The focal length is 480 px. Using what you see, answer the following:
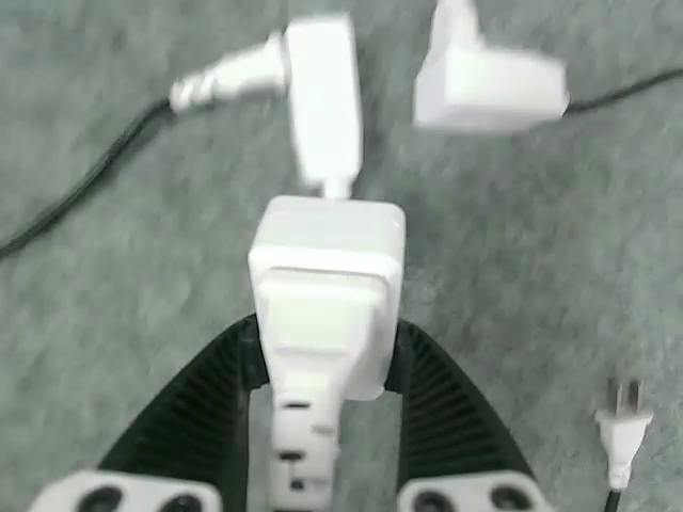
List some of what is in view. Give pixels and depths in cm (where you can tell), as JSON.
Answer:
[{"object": "white block", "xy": [326, 277]}, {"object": "long white socket", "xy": [322, 101], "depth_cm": 15.0}]

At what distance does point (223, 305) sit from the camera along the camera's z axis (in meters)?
0.178

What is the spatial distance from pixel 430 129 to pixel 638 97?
3.71 inches

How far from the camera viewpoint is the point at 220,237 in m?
0.174

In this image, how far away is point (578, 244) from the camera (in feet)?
0.680

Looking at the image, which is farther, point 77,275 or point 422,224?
point 422,224

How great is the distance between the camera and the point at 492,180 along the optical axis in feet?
0.638

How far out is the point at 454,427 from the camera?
9.1 cm

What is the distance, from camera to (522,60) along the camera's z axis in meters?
0.166

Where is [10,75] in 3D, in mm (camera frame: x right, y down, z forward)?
(-109, -58, 152)

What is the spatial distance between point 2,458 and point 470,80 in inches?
8.25

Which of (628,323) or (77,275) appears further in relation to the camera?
(628,323)

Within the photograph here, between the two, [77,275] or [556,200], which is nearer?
[77,275]

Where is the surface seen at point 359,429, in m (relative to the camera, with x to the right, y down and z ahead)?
(0.003, 0.071, 0.197)

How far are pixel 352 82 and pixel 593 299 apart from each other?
0.144m

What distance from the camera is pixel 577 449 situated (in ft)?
0.731

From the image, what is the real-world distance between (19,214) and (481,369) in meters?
0.182

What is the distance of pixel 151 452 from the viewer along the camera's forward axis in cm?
8.1
